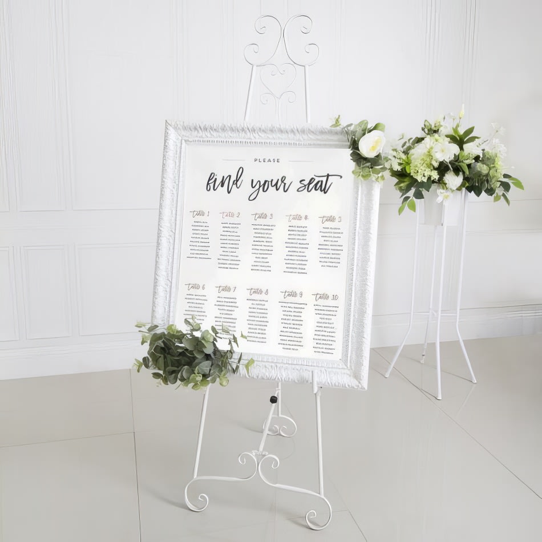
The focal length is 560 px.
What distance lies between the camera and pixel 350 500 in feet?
6.95

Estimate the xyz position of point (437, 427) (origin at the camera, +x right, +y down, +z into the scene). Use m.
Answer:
(0.81, 0.76, 2.70)

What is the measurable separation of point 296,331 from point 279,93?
1897 millimetres

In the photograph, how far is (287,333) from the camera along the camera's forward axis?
6.25 feet

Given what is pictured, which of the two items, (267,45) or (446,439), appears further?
(267,45)

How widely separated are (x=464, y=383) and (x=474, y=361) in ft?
1.29

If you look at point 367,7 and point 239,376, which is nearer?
point 239,376

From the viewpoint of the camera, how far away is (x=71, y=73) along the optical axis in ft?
9.86

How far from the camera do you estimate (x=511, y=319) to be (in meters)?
4.02

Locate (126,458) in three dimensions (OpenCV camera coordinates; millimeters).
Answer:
(-622, 812, 2400)

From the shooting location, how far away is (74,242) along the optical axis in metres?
3.18

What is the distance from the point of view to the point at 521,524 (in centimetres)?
200

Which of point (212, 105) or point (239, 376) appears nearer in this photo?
point (239, 376)

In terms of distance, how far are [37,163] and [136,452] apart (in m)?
1.66

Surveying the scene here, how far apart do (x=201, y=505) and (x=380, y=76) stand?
267 centimetres

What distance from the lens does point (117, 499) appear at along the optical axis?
211 centimetres

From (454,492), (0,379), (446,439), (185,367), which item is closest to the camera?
(185,367)

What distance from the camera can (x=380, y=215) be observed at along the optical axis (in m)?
3.63

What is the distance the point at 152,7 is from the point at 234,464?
2414mm

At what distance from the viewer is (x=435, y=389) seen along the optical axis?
3.11 metres

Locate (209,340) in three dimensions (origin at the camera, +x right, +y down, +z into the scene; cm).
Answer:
(-20, 22, 178)

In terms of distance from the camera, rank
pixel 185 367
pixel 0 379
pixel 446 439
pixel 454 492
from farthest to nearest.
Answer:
pixel 0 379, pixel 446 439, pixel 454 492, pixel 185 367

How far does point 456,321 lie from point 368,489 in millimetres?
1433
